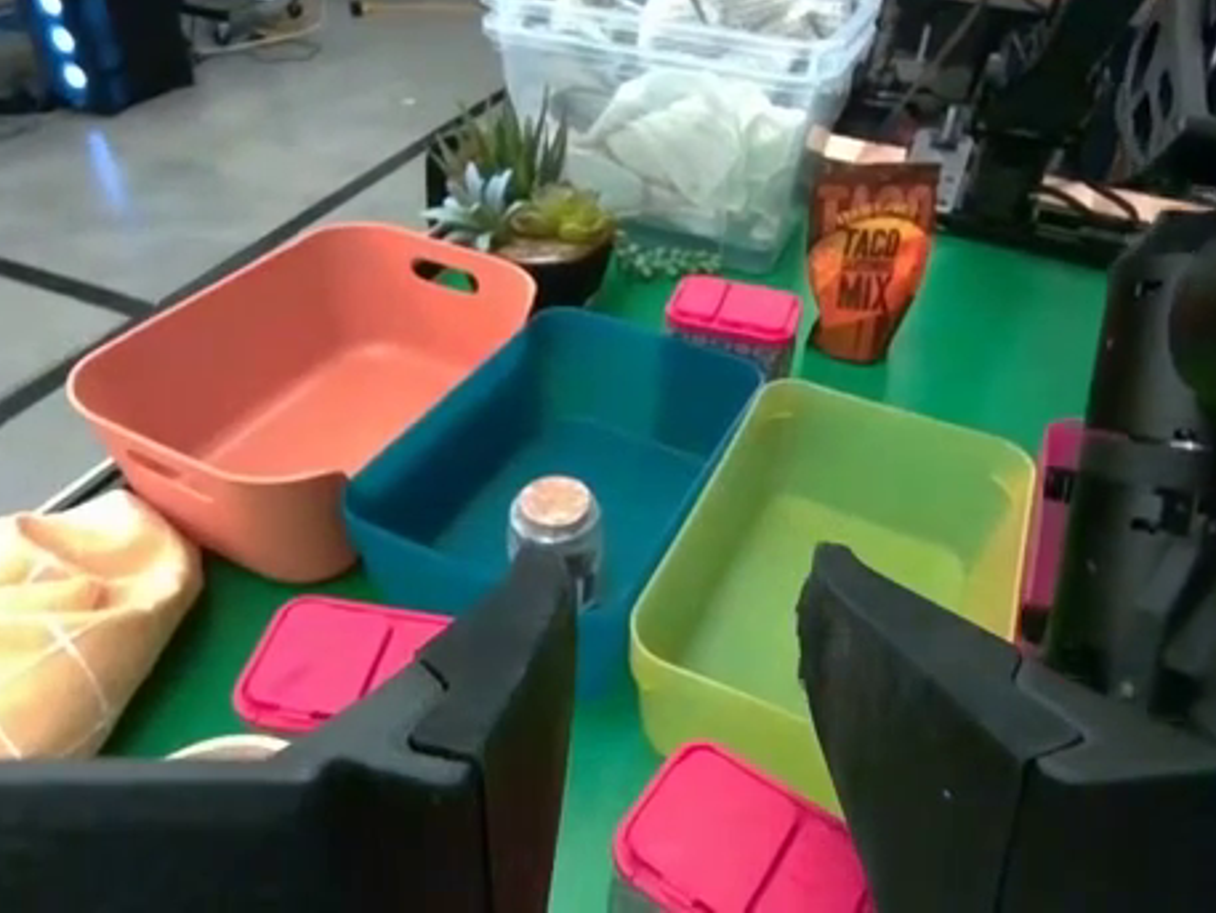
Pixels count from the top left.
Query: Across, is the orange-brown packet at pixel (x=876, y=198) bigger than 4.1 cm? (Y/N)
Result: Y.
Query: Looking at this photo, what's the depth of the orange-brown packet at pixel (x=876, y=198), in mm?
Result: That's 518 mm.
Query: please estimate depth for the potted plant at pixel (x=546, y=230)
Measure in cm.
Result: 53.9 cm.
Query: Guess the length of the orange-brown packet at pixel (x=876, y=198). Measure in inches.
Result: Maybe 4.9 in.
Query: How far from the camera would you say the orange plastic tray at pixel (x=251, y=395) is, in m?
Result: Roughly 0.485 m.
